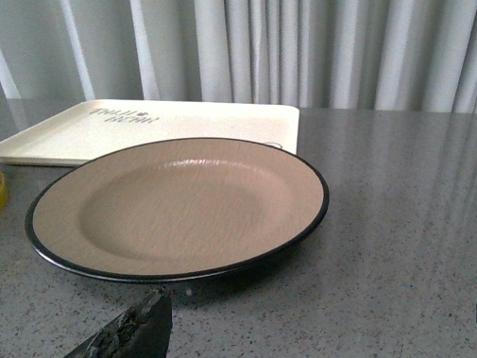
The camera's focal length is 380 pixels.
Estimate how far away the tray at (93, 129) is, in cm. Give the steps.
True size ~ 41.8 cm
Opposite edges: (10, 137), (297, 121)
Size in the image = sqrt((297 - 10)**2 + (137 - 121)**2) = 287 px
Distance from the camera = focal length * true size / size in the image = 380 * 41.8 / 287 = 55.3 cm
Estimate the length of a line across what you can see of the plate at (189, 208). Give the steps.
True size ~ 21.7 cm
Opposite edges: (25, 227), (328, 193)
Size in the image = sqrt((328 - 25)**2 + (227 - 193)**2) = 305 px
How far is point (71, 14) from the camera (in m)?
0.647
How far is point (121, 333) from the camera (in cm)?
7.9
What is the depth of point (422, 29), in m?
0.670
